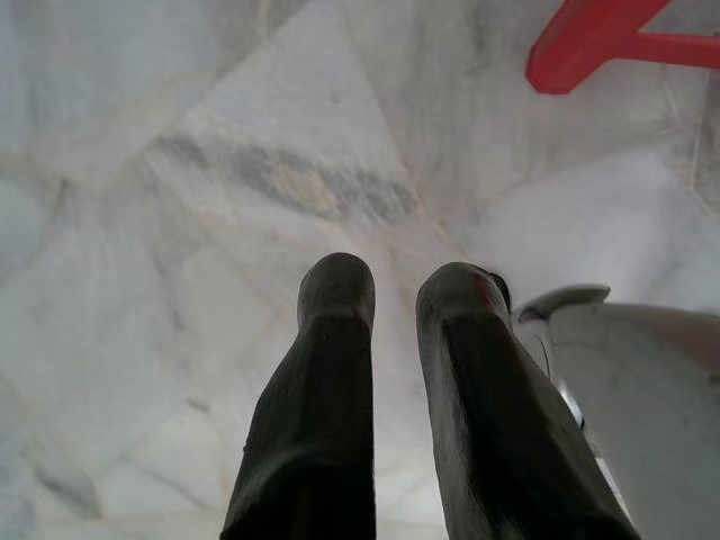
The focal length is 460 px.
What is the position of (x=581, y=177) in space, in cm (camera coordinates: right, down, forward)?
(29.3, -12.4, 61.3)

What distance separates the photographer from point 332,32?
0.633 m

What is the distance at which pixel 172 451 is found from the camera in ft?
2.186

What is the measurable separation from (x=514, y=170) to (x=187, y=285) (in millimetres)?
489

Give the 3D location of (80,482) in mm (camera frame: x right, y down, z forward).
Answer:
(-427, 321, 677)

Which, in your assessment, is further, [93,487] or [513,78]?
[93,487]

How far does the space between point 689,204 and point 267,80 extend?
602 millimetres

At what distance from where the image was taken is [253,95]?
64.2 cm

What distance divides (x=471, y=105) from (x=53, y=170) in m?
0.614

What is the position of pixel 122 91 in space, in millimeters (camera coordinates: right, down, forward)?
(-353, -258, 656)

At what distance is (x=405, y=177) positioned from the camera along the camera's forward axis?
62.9 centimetres

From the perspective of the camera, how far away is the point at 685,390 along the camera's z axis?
0.165 m

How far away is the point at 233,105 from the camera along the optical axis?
64.4 cm

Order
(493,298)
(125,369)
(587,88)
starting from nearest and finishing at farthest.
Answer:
(493,298) → (587,88) → (125,369)

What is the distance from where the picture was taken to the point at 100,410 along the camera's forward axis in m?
0.672

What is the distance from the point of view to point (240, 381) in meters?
0.656

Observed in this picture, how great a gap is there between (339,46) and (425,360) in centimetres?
64.1

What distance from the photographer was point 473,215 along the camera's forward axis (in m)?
0.623

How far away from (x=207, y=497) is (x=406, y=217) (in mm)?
502

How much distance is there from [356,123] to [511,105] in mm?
213

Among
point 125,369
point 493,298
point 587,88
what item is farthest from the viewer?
point 125,369

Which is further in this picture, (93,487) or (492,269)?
(93,487)

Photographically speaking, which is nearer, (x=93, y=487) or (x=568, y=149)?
(x=568, y=149)
